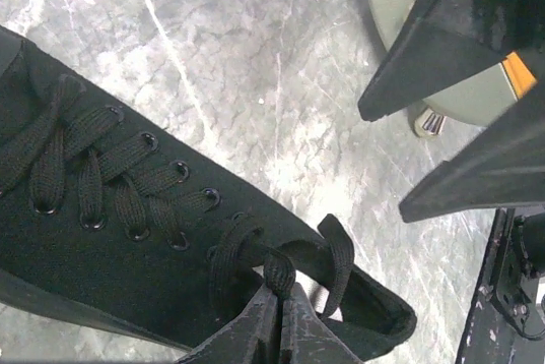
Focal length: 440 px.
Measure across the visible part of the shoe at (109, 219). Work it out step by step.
Real span ≈ 8.4 cm
Opposite edges: (53, 317), (162, 130)
Span in pixels = √((162 - 53)² + (317 - 130)²) = 216 px
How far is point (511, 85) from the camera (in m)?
0.32
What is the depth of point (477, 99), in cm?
33.7
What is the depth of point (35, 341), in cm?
17.4
